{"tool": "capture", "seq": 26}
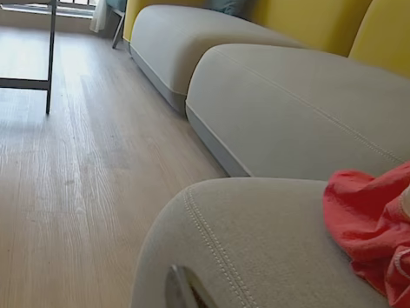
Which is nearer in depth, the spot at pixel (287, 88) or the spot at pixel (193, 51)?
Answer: the spot at pixel (287, 88)
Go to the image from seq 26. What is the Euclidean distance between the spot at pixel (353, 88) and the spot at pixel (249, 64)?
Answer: 31 cm
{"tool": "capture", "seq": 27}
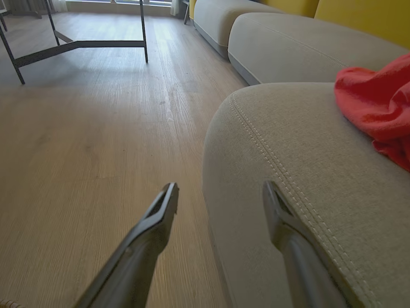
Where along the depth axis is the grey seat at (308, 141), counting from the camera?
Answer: 22 cm
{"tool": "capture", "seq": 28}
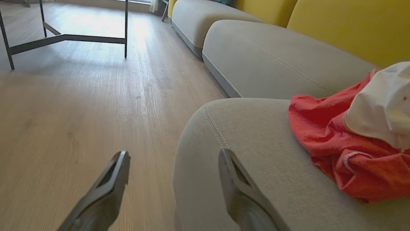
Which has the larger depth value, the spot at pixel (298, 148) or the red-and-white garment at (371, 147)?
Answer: the spot at pixel (298, 148)
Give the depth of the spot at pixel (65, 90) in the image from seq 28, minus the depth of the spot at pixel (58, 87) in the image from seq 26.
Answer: -96 cm
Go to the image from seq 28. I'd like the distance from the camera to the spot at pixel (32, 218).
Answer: 49 cm
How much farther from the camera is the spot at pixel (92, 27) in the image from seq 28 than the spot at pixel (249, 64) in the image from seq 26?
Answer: 60 cm
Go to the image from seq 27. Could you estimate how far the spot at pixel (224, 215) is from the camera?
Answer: 30 cm
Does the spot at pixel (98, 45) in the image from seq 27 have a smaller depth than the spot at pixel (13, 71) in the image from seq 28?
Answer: no
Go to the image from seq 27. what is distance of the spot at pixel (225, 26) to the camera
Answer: 141 cm
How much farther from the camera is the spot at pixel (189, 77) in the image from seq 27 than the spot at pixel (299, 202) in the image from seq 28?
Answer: 98 cm
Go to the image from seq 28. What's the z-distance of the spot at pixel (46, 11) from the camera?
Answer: 222 cm
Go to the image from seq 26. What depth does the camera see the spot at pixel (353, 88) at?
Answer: 118 cm
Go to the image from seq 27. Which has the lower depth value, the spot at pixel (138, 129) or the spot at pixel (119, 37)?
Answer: the spot at pixel (138, 129)
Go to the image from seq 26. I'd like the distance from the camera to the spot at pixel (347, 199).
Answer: 48 cm
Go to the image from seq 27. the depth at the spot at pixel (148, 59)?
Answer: 145 cm
